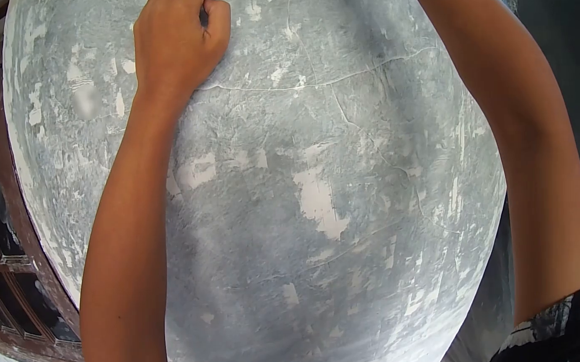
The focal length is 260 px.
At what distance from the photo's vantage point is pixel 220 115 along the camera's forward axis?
10.09 inches

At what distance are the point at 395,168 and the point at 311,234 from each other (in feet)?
0.488

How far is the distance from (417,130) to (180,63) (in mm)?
313

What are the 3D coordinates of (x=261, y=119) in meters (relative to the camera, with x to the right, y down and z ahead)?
(-0.031, -0.066, 0.269)

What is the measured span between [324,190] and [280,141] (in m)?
0.085

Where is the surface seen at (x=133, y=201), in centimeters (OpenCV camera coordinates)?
(-11.4, 1.7, 16.2)

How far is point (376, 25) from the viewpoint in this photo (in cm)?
26.9

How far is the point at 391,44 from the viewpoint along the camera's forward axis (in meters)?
0.281

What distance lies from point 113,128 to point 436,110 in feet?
1.402

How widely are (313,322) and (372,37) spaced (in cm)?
43.8

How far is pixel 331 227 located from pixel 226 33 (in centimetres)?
26.3

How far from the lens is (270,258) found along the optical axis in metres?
0.326

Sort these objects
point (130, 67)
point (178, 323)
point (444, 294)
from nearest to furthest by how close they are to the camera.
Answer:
point (130, 67)
point (178, 323)
point (444, 294)

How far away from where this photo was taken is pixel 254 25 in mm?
234

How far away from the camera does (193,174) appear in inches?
10.51

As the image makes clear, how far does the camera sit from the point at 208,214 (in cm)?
28.6

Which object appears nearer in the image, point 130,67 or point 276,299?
point 130,67

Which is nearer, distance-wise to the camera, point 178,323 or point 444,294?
point 178,323

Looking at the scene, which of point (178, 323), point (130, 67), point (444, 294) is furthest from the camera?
point (444, 294)

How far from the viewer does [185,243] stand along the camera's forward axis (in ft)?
0.940

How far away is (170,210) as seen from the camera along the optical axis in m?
0.271

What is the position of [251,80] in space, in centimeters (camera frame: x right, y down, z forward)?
(-4.1, -10.5, 25.3)
